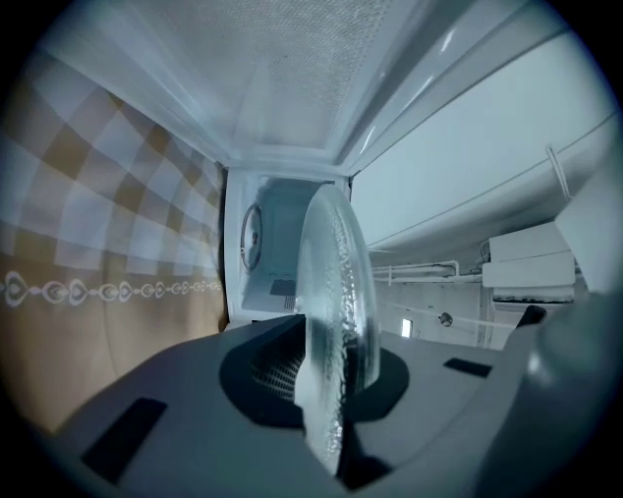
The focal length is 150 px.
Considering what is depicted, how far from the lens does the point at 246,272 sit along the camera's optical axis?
0.32m

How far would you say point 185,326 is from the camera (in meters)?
0.16

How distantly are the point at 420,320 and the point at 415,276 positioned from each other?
4.234 ft

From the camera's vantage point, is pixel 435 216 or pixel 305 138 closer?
pixel 305 138

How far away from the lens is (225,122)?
11.4 cm

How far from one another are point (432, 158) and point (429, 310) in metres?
3.06

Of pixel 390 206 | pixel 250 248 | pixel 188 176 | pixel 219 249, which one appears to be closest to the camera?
pixel 188 176

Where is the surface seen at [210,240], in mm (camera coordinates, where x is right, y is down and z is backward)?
(-177, -15, -232)

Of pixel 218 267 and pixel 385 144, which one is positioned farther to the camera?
pixel 218 267

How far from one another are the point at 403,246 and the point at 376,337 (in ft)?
8.60

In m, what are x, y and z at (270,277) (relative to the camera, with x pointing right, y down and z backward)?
(-0.133, 0.094, -0.471)

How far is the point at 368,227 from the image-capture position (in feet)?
4.81

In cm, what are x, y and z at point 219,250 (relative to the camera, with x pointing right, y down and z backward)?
(-18.0, 0.4, -26.4)

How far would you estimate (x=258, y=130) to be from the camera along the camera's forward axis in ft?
0.46

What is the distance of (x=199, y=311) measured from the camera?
0.20 meters

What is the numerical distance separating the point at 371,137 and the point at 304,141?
0.273ft

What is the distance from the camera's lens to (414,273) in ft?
6.77

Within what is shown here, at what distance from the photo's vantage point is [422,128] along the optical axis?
37.0cm

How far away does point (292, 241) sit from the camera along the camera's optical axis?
523mm

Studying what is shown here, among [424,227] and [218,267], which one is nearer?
[218,267]

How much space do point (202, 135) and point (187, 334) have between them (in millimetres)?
269

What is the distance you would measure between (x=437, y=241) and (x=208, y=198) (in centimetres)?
249.3

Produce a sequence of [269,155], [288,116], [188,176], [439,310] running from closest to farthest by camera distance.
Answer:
1. [288,116]
2. [188,176]
3. [269,155]
4. [439,310]
